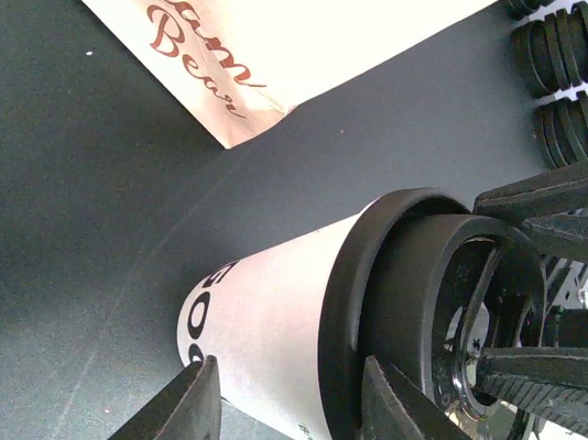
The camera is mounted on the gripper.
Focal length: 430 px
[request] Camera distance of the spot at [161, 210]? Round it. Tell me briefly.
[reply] Maybe 20 cm.
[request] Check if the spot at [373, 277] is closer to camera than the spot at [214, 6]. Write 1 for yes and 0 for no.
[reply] 1
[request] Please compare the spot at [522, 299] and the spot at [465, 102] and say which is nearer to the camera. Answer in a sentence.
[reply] The spot at [522, 299] is the nearer one.
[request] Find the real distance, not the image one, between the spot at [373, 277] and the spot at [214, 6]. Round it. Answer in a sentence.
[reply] They're about 10 cm apart.
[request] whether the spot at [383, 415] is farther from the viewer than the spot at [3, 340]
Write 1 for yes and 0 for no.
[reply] 0
